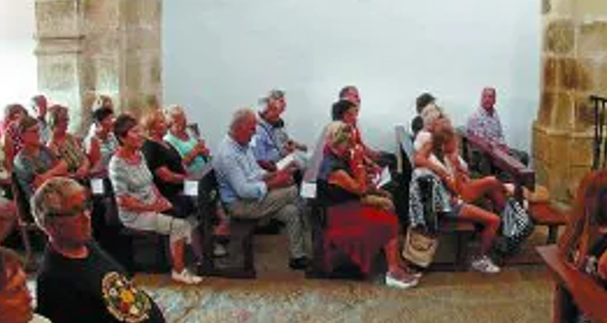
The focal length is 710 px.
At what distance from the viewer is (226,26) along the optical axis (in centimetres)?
736

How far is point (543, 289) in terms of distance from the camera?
4481 millimetres

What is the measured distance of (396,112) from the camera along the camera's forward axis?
24.7 ft

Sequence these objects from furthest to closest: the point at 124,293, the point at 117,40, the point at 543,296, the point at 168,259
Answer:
the point at 117,40, the point at 168,259, the point at 543,296, the point at 124,293

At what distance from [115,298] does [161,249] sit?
2.57 metres

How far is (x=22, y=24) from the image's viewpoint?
7962 mm

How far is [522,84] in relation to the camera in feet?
24.6

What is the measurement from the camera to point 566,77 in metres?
7.10

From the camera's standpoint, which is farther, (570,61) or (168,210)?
(570,61)

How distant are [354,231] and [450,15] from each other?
3.55m

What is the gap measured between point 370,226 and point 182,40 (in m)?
3.57

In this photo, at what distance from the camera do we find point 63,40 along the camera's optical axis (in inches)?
270

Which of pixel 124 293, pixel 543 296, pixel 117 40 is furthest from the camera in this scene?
pixel 117 40

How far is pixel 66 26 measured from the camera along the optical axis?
6.88 metres

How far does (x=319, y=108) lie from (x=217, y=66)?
3.75 ft

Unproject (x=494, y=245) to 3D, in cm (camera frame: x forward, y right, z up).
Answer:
(494, 137, -60)

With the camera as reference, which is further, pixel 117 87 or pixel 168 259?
pixel 117 87

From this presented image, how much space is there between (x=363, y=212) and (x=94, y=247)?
2.43 metres

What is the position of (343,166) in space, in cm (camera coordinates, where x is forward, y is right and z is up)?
(466, 27, -3)

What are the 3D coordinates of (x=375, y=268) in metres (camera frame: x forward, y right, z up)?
(4.98, 0.52, -0.75)

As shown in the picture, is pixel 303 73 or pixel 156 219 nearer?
pixel 156 219

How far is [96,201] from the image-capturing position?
16.9ft

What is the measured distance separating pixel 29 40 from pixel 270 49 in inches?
105
